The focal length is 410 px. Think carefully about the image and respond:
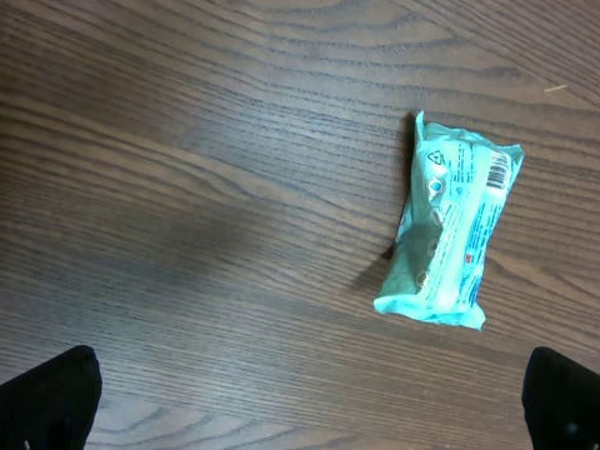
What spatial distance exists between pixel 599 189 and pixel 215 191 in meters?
0.282

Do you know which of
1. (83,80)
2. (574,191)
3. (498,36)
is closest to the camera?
(83,80)

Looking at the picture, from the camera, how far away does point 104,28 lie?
209 millimetres

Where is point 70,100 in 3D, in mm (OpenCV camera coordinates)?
(-120, -65, 213)

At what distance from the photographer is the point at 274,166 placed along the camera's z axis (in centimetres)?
24.3

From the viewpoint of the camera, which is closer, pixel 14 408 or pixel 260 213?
pixel 14 408

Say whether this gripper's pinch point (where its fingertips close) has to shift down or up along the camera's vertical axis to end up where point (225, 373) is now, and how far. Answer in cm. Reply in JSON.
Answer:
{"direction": "down", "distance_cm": 6.3}

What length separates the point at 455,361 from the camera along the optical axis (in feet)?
1.000

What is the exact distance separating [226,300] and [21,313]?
115mm

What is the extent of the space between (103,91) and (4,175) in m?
0.068

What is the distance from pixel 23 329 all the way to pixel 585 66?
396mm

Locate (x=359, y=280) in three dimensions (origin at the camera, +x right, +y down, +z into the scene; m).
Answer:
(0.040, 0.037, 0.272)

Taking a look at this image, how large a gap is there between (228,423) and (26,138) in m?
0.212

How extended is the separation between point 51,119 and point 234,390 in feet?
0.640

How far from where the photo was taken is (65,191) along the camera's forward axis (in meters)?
0.222

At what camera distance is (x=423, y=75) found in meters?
0.251

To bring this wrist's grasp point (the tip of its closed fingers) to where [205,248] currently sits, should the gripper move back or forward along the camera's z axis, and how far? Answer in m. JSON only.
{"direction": "forward", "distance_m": 0.150}

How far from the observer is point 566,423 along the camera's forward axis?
0.077 meters

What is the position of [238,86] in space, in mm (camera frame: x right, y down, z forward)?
(-35, -78, 229)

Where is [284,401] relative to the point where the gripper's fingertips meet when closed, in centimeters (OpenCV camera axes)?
(-1.1, 8.8, 18.5)

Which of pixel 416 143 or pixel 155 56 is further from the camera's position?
pixel 416 143

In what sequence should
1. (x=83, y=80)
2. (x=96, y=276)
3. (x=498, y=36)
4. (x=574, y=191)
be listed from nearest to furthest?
(x=83, y=80) → (x=96, y=276) → (x=498, y=36) → (x=574, y=191)

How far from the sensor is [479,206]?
9.50 inches

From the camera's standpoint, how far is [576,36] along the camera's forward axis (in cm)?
26.9

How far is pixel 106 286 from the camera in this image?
0.237 metres

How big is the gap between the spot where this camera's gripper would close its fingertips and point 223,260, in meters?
0.161
